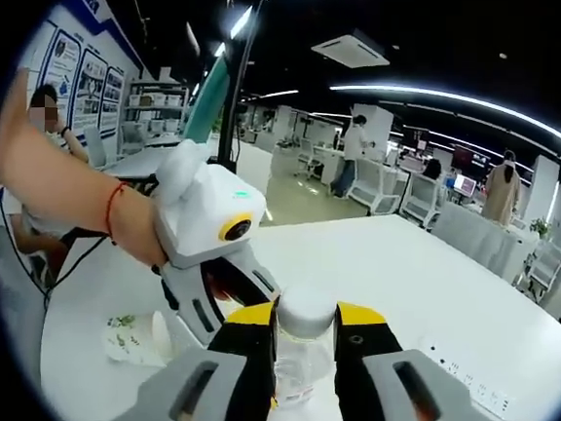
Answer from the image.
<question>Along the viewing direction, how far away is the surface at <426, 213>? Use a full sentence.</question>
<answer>The distance between the lens and the surface at <426, 213> is 194.8 cm.</answer>
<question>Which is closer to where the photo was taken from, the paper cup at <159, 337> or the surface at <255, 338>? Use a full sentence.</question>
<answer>Measured from the camera, the closer of the paper cup at <159, 337> and the surface at <255, 338> is the surface at <255, 338>.</answer>
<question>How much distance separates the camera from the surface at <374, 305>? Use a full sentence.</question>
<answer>The camera is separated from the surface at <374, 305> by 32.0 cm.</answer>
